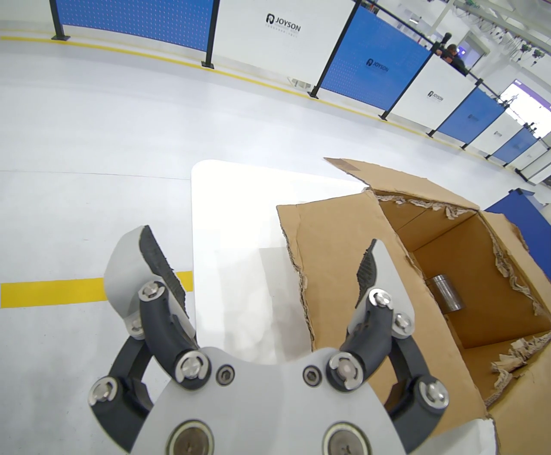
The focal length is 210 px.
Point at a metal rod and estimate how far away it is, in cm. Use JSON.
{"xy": [60, 35], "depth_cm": 159.7}
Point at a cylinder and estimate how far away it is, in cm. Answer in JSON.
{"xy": [441, 286], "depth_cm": 38.7}
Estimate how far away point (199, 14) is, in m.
1.84
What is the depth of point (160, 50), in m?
2.00
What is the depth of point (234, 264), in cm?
30.6
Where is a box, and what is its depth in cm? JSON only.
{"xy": [431, 231], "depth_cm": 39.9}
